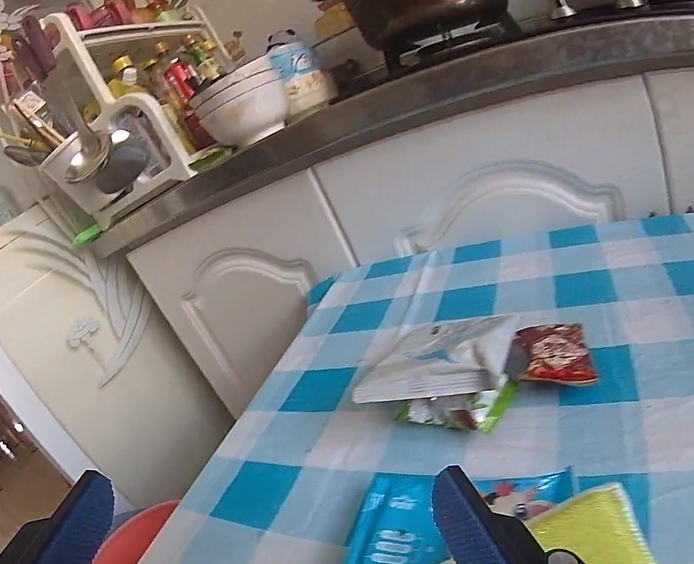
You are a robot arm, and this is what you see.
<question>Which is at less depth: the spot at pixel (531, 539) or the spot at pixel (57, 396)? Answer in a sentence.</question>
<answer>That's the spot at pixel (531, 539).</answer>
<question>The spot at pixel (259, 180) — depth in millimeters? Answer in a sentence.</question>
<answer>The spot at pixel (259, 180) sits about 547 millimeters away.</answer>
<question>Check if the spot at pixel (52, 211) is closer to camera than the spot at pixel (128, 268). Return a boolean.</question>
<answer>True</answer>
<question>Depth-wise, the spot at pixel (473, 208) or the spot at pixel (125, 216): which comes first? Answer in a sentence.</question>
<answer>The spot at pixel (473, 208) is nearer the lens.</answer>
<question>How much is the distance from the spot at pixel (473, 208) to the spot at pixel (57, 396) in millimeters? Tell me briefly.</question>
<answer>Roughly 697 millimeters.</answer>
